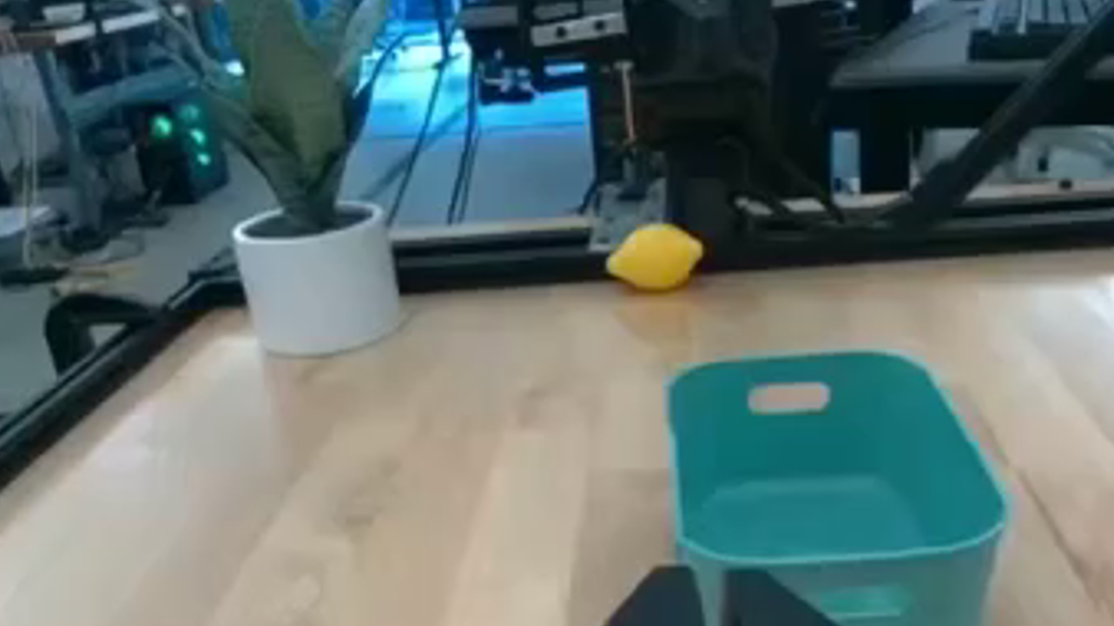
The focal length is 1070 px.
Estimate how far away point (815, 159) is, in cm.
108.1
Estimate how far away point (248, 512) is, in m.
0.484
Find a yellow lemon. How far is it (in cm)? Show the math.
Location: (657, 255)
Endpoints: (608, 258), (700, 258)
Size in pixels = 700 − 608 = 92 px
Physical size ≈ 6.1 cm
Distance = focal length × physical size ÷ size in pixels = 1070 × 6.1 ÷ 92 = 70.9 cm
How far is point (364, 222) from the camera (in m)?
0.687
